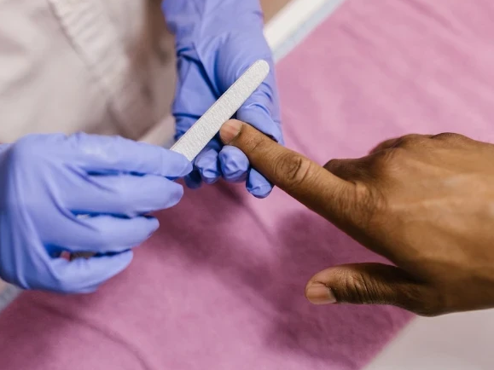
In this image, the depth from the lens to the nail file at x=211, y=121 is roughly 44.2cm.
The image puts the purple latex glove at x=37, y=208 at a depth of 39.2cm.
